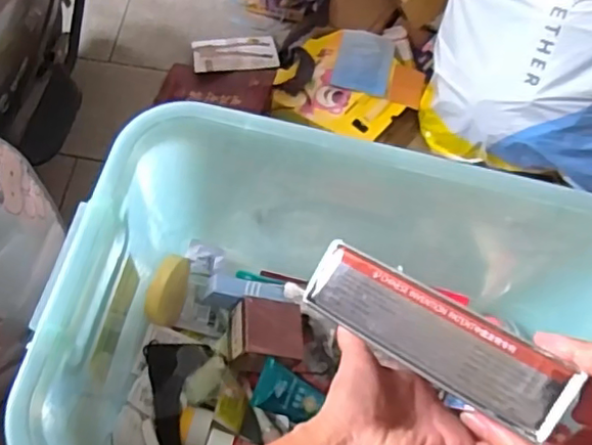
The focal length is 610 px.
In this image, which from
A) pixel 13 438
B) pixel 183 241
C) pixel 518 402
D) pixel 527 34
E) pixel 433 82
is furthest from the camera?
pixel 433 82

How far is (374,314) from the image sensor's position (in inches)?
13.59

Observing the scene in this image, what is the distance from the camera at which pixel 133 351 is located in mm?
721

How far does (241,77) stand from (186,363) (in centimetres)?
95.6

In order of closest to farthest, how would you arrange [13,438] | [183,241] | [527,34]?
[13,438]
[183,241]
[527,34]

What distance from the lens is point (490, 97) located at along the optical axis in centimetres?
127.2

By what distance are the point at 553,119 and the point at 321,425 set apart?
96.2 cm

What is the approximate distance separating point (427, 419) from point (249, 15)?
4.660 ft

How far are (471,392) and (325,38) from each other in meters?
1.357

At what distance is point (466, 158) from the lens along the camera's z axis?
1.397m

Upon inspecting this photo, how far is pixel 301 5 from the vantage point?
1633 mm

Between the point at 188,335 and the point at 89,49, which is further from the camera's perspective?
the point at 89,49

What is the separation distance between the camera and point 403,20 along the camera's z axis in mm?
1533

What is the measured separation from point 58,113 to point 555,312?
33.39 inches

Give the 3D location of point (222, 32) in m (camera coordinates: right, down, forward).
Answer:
(-0.204, -0.498, 1.643)

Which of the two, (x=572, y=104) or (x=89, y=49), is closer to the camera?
(x=572, y=104)

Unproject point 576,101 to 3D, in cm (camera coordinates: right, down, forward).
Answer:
(45.4, -19.9, 117.7)

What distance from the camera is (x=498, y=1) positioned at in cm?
120.4

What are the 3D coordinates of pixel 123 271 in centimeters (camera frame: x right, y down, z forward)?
(-17.5, 5.0, 59.7)

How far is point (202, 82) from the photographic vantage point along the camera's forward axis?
1503 millimetres

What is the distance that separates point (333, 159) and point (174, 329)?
1.060 ft

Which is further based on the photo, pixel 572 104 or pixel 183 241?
pixel 572 104

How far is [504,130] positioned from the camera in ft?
4.195
